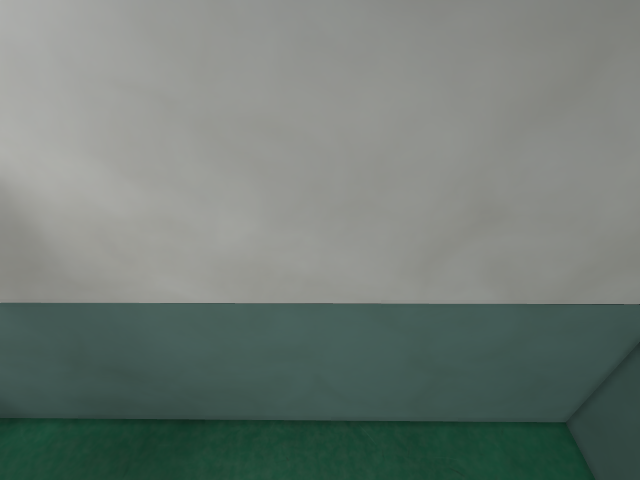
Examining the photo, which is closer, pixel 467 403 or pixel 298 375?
pixel 298 375

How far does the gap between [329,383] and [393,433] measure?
1.784ft

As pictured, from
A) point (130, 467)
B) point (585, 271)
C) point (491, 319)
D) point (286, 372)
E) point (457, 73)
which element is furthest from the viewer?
point (130, 467)

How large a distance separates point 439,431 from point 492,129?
171.6 centimetres

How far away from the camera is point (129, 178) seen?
105.5 centimetres

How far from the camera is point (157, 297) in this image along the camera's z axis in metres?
1.383

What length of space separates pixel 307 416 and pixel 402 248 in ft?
4.238

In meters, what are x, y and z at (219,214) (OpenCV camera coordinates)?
(-0.327, -0.083, 1.132)

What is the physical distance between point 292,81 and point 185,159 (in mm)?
386

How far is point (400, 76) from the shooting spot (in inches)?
34.19

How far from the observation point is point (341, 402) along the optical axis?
187.7cm

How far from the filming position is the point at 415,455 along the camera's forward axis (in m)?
1.860

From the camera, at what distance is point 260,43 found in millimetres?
827

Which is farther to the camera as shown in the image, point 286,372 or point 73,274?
point 286,372

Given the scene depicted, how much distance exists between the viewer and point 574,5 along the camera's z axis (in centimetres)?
77.3

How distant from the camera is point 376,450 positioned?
1.882m

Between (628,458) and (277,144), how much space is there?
2053mm

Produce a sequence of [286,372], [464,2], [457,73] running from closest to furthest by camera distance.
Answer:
[464,2], [457,73], [286,372]

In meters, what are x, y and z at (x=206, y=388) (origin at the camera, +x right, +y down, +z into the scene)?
(-0.588, 0.769, 1.804)

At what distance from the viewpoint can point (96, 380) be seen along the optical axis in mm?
1769

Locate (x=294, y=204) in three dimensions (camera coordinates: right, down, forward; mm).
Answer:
(-81, -113, 1105)

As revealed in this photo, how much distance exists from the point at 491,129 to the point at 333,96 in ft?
1.444

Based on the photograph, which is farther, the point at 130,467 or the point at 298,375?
the point at 130,467
